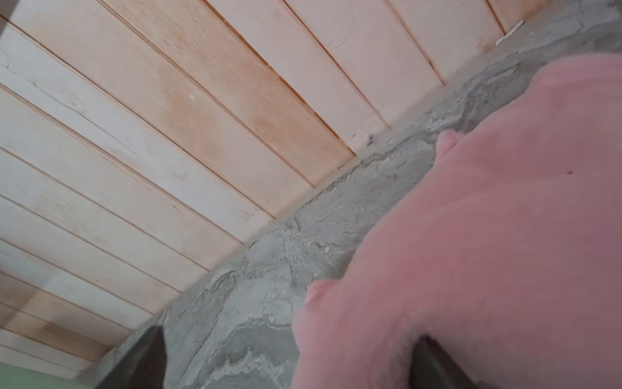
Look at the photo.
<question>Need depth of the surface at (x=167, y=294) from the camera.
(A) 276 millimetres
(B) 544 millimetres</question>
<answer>B</answer>
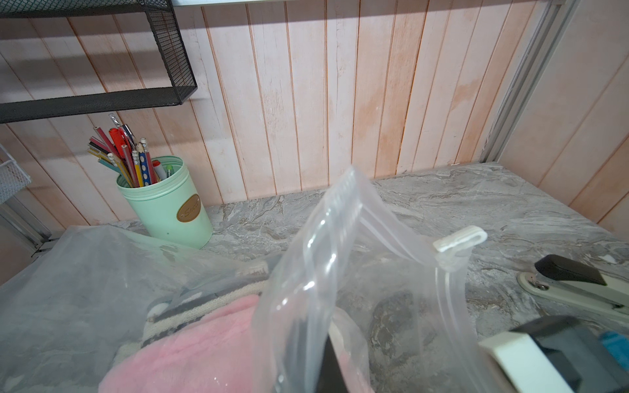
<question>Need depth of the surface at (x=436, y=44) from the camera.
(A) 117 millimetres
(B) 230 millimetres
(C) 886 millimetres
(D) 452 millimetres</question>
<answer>D</answer>
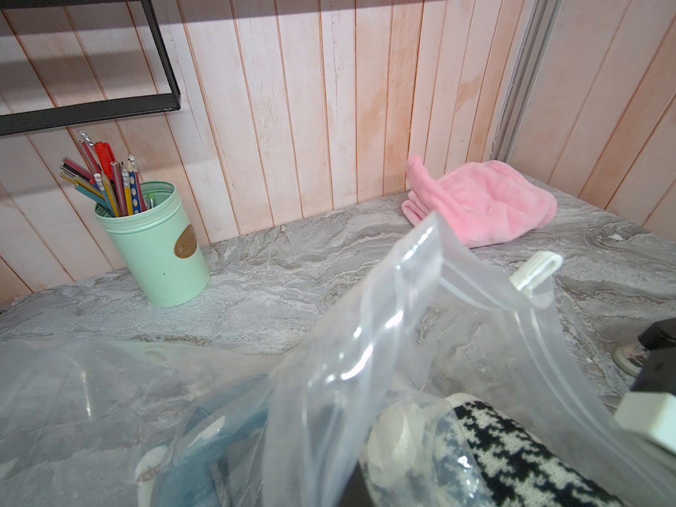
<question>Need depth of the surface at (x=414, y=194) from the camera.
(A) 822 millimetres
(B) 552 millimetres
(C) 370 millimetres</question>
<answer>B</answer>
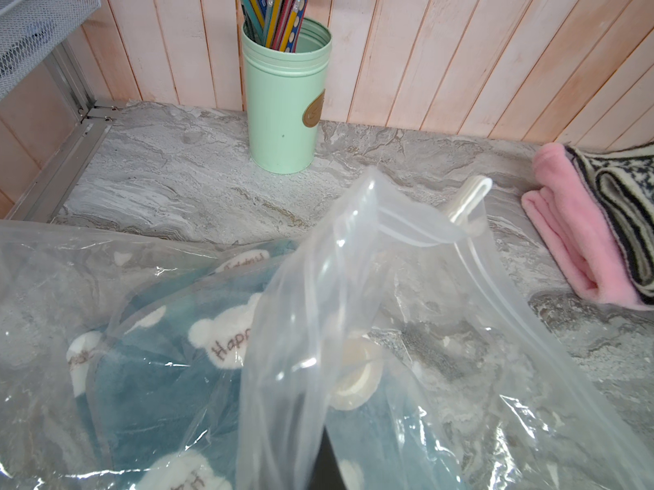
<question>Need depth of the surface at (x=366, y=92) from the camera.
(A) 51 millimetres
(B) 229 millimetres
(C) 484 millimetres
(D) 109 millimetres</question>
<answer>C</answer>
